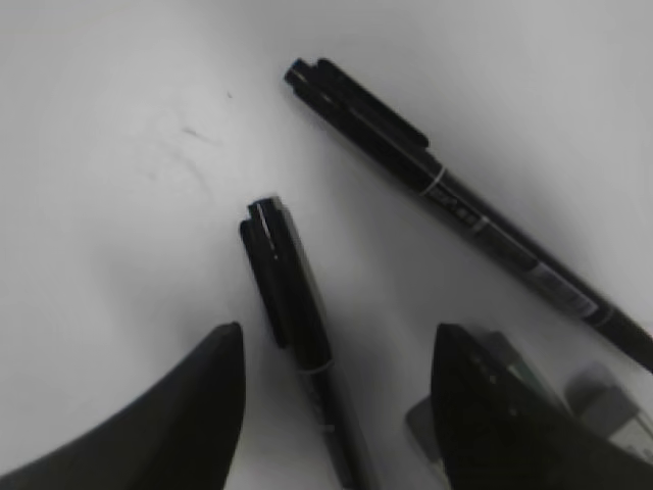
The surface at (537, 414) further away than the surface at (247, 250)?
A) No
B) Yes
A
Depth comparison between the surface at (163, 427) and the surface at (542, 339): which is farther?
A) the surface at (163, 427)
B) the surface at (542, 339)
B
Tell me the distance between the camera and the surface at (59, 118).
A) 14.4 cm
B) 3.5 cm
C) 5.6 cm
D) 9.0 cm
A
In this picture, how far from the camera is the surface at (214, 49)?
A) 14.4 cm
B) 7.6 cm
A
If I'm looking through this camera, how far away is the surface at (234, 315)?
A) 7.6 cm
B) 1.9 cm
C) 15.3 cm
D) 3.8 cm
C
